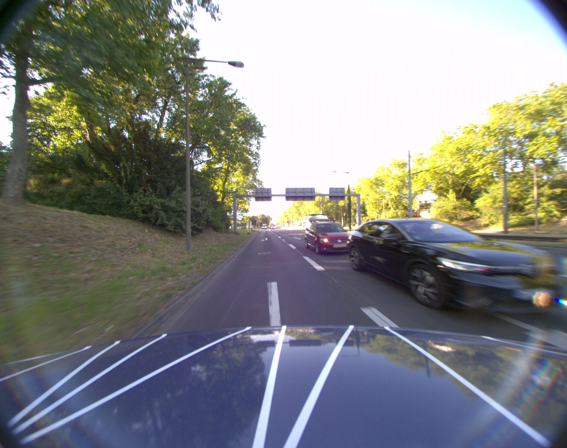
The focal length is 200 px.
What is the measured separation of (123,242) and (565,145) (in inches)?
2073

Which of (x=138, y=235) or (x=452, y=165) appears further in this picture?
(x=452, y=165)

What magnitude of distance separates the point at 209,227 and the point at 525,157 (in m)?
50.4

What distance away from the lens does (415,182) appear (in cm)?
4201

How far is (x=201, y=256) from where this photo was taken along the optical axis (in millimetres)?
9859

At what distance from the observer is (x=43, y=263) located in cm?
491

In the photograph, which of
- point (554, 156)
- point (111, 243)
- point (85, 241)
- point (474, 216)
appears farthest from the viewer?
point (474, 216)

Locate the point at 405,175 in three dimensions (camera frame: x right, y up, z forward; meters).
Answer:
(30.77, 12.96, 50.86)

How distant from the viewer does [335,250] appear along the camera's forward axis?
8.94m

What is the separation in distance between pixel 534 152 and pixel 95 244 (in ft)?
154

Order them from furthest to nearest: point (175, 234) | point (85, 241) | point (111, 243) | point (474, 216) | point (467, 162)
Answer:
1. point (474, 216)
2. point (467, 162)
3. point (175, 234)
4. point (111, 243)
5. point (85, 241)

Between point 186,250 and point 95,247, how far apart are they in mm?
4139

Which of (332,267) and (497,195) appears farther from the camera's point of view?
(497,195)

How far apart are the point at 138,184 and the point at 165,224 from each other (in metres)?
4.44

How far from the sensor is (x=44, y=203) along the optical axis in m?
10.7

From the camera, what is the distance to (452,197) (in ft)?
140

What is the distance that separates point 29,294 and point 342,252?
9.16 metres

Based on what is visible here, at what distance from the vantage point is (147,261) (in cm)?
738

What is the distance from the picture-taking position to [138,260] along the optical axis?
7.38 m

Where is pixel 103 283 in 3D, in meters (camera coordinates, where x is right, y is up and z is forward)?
(-4.64, -1.46, 5.11)

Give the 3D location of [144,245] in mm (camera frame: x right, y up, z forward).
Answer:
(-6271, -872, 8892)

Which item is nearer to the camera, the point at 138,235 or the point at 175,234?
the point at 138,235

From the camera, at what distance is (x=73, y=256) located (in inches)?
226
